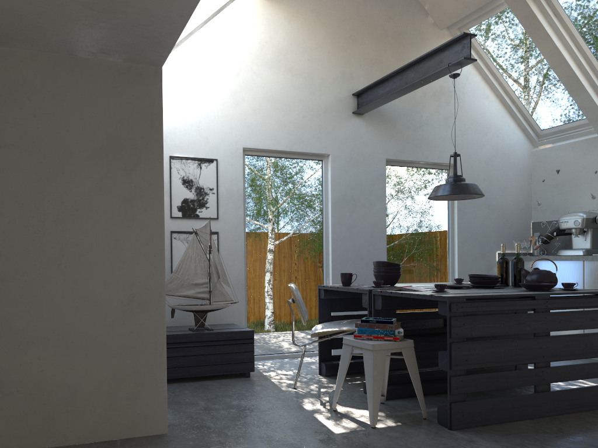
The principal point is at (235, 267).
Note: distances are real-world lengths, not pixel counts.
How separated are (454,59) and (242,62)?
6.37 feet

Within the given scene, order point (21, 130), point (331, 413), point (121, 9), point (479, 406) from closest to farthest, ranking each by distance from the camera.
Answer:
1. point (121, 9)
2. point (21, 130)
3. point (479, 406)
4. point (331, 413)

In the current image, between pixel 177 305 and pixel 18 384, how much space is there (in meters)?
1.81

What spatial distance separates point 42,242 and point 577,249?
211 inches

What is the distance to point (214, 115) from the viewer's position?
493 cm

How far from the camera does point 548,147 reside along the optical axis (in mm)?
6115

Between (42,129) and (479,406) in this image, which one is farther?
(479,406)

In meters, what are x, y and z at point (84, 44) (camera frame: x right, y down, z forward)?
(-0.77, -1.15, 2.63)

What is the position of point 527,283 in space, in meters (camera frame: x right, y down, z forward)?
(2.08, 0.12, 3.66)

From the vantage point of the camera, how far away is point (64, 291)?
278cm

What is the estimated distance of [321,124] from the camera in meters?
5.33

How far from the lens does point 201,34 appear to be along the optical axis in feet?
16.0

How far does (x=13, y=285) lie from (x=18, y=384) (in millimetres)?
526

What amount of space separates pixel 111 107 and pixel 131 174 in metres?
0.39

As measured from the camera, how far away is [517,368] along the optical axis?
4.19 metres

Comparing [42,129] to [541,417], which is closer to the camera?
[42,129]

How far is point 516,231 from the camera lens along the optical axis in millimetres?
6255

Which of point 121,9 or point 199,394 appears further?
point 199,394

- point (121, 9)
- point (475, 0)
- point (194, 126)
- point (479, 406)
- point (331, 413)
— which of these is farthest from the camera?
point (475, 0)

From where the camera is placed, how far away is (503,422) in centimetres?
314

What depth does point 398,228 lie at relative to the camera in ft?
18.9

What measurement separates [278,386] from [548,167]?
4.53 metres

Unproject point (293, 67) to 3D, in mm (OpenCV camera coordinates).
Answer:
(609, -2045, 5213)
